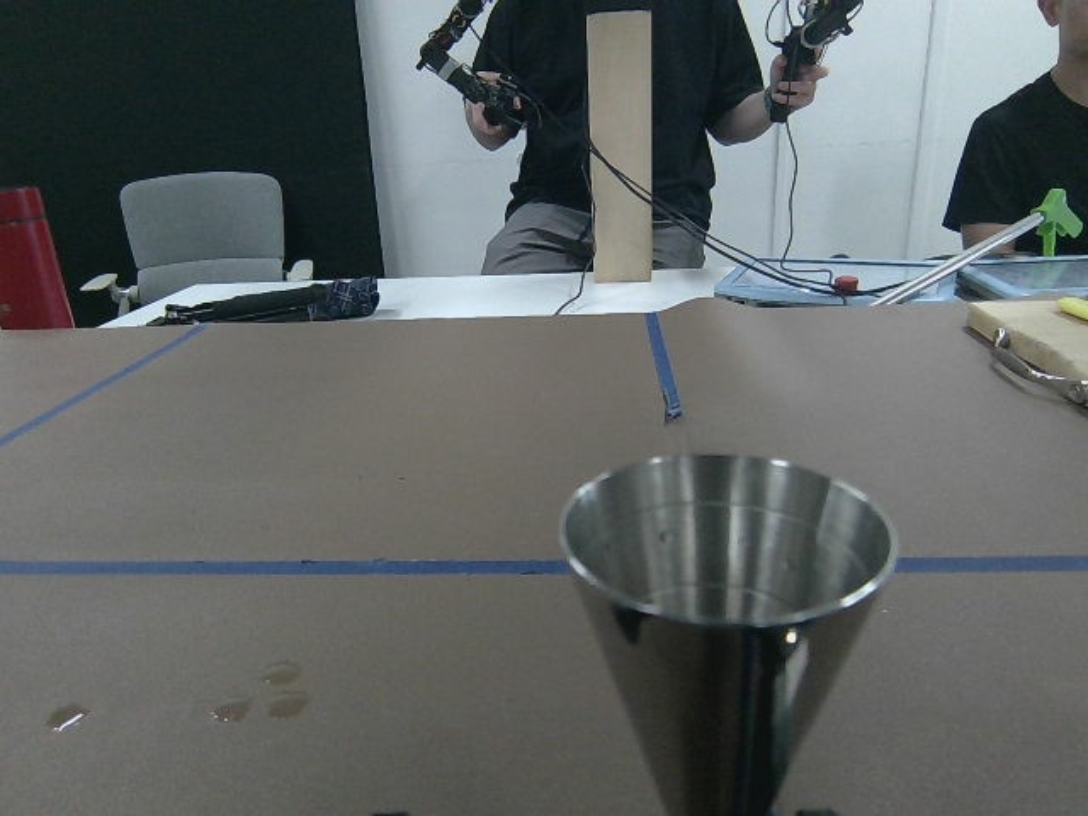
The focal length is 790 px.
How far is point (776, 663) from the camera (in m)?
0.10
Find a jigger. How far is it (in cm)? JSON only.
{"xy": [731, 573], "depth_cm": 13.7}
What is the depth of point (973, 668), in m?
0.25
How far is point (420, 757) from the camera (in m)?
0.23
